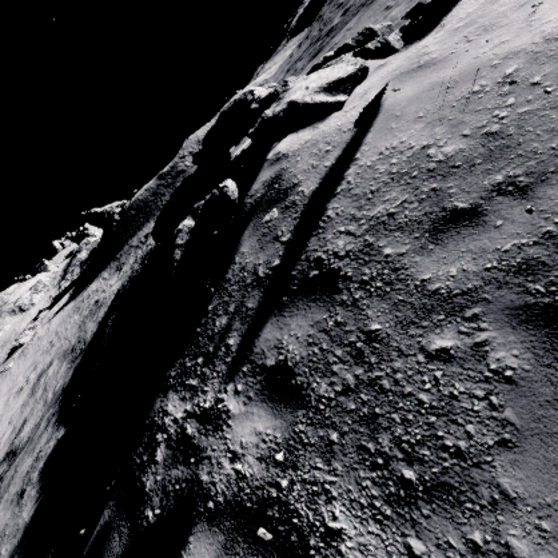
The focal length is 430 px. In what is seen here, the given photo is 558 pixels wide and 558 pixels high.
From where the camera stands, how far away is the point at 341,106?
3.99 metres

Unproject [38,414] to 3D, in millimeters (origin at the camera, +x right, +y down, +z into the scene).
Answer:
(-10647, 5942, 18048)

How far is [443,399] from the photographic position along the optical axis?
282 cm

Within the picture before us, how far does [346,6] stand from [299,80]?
15052mm

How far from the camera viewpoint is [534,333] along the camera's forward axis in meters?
2.65

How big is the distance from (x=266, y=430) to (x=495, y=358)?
6.27 feet

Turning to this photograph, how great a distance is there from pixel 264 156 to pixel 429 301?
4891 mm

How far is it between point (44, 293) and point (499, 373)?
186 feet

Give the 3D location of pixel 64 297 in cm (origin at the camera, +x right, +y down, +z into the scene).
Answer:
(-2193, 179, 4167)

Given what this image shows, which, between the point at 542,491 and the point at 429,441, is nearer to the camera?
the point at 542,491

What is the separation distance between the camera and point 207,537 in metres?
3.34

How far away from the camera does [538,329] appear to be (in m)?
2.65

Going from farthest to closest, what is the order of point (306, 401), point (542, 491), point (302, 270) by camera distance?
1. point (302, 270)
2. point (306, 401)
3. point (542, 491)

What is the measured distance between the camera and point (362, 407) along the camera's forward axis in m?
3.20

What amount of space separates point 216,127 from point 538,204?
18.8 feet

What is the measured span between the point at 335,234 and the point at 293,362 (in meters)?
1.42

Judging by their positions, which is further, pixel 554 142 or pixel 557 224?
pixel 554 142

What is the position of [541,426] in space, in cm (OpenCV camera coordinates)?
(135, 76, 239)

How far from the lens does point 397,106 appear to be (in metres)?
5.05

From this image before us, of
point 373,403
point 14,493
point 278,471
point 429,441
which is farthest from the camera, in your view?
point 14,493

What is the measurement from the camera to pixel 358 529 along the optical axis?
2.73m

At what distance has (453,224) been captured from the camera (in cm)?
349

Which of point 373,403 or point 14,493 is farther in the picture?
point 14,493
